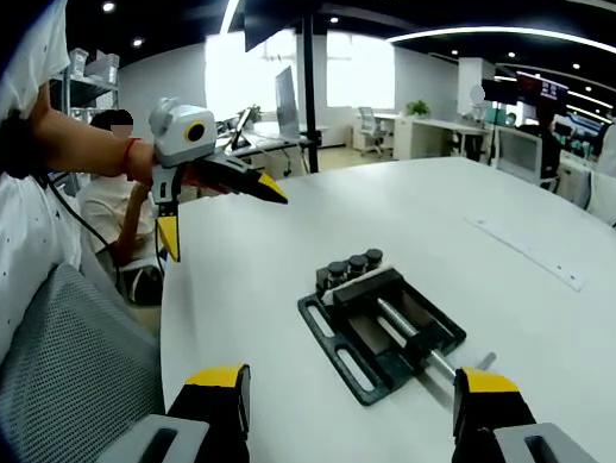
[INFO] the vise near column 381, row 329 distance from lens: 0.23 meters
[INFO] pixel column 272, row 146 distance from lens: 0.75 meters
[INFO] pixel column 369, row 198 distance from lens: 0.58 meters
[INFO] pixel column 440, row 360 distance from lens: 0.17 meters
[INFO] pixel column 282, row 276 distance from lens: 0.36 meters
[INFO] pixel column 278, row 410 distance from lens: 0.18 meters
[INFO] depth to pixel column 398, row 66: 4.11 meters
